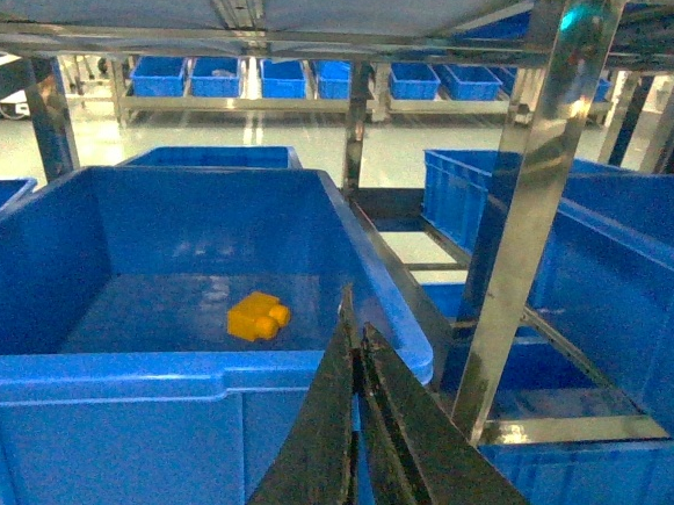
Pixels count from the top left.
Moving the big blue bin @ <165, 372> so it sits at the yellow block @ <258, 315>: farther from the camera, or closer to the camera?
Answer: farther
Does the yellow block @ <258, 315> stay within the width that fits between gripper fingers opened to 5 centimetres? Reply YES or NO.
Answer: NO.
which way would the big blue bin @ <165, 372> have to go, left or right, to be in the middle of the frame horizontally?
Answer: right
